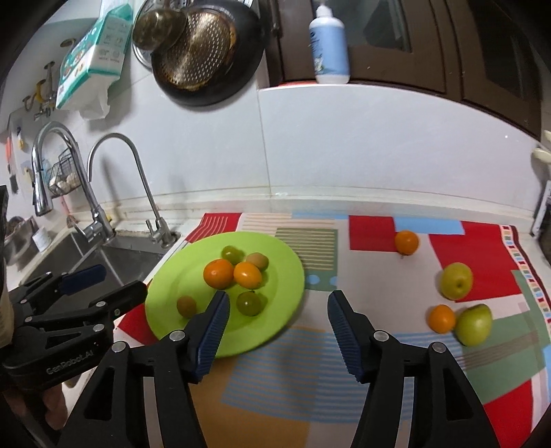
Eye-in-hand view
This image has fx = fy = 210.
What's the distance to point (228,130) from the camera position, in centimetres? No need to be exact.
35 centimetres, roughly.
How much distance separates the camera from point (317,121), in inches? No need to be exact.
The camera is 12 inches from point (317,121).
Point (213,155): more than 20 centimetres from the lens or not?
Yep.
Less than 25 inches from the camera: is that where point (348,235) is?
Yep.
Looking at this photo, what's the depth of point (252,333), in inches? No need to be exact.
I'd estimate 8 inches.
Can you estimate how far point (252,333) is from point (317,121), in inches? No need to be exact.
Approximately 13 inches.
